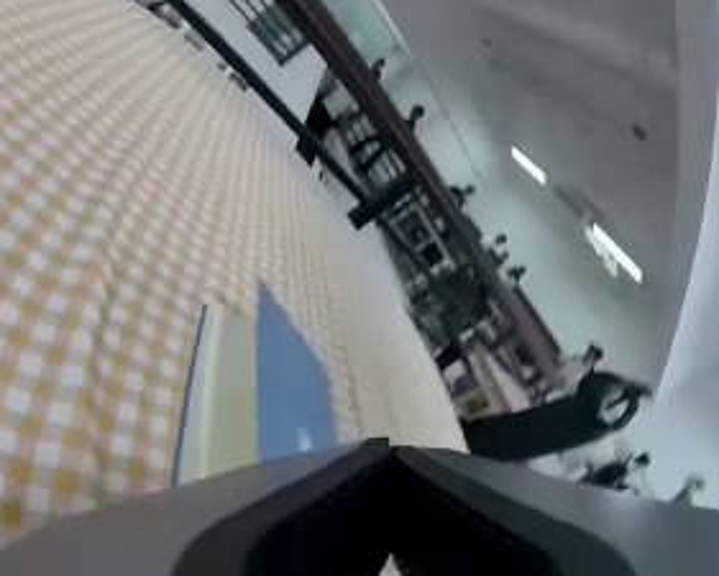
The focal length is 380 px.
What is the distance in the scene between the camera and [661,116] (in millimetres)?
3637

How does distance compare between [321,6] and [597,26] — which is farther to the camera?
[597,26]

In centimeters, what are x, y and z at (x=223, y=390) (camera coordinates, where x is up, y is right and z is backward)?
(-7.7, -10.2, -28.0)

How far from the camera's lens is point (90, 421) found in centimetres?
18.3

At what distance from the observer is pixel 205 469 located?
0.738 ft

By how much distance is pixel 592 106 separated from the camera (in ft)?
16.065

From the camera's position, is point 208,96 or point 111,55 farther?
point 208,96

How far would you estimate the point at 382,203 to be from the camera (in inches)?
47.98

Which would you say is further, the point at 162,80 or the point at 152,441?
the point at 162,80

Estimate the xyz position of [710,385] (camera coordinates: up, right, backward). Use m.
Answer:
(-1.758, 5.796, -4.954)

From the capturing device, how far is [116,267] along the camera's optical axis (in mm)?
252

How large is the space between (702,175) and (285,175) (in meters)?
2.233

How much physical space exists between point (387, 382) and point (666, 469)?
23.953 ft

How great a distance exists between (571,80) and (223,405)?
6663 millimetres

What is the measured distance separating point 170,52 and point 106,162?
37.0 cm

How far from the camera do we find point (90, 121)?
0.966ft

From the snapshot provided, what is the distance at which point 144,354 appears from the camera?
23.7 cm

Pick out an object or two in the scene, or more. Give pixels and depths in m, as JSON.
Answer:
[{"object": "notebook", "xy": [257, 390], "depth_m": 0.310}]
